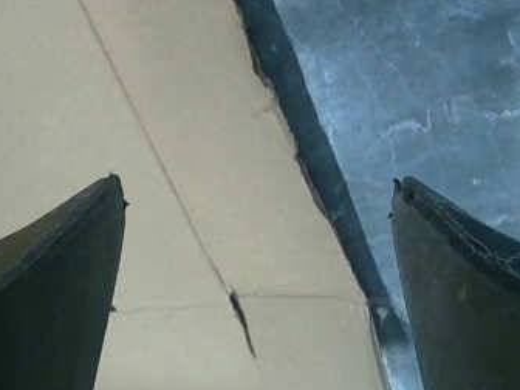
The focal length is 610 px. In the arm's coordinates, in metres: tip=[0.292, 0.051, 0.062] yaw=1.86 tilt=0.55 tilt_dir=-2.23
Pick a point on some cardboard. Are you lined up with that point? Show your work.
Cardboard: at (3, 20)
Spot straight below the gripper: (312, 108)
Error right in the picture ≈ -0.116 m
Error up in the picture ≈ 0.019 m
Picture right, in the arm's axes = (cos(yaw), sin(yaw)) = (cos(1.86), sin(1.86)) = (-0.285, 0.958)
Picture up, in the arm's axes = (-sin(yaw), cos(yaw)) = (-0.958, -0.285)
Move = error right × picture right + error up × picture up = -0.116 × (-0.285, 0.958) + 0.019 × (-0.958, -0.285) = (0.015, -0.117) m
Goal = tip + move = (0.292, 0.051) + (0.015, -0.117) = (0.307, -0.066) m
Length of the move = √(0.015² + (-0.117)²) = 0.118 m
Lined up (within 0.02 m)? 0.118 ≥ 0.02, so no
